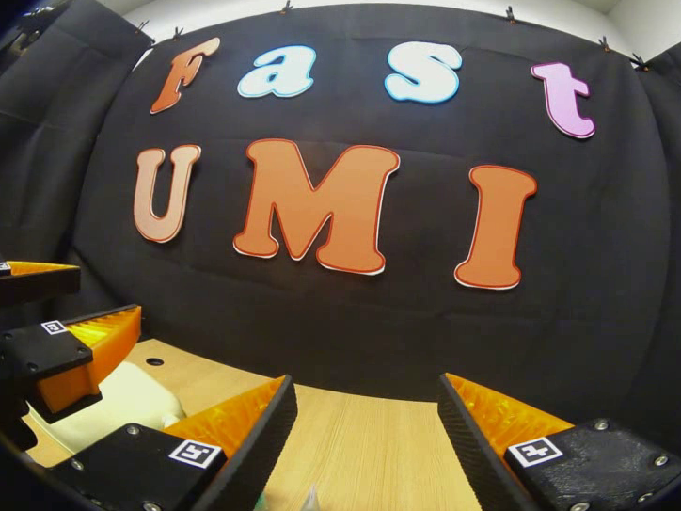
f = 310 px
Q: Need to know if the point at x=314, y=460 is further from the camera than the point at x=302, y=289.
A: no
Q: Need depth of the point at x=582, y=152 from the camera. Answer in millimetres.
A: around 538 mm
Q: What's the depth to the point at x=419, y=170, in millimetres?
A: around 622 mm
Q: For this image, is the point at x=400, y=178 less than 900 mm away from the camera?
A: yes
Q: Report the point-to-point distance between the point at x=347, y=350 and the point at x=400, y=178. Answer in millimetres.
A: around 466 mm
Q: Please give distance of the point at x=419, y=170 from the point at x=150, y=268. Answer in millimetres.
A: around 793 mm
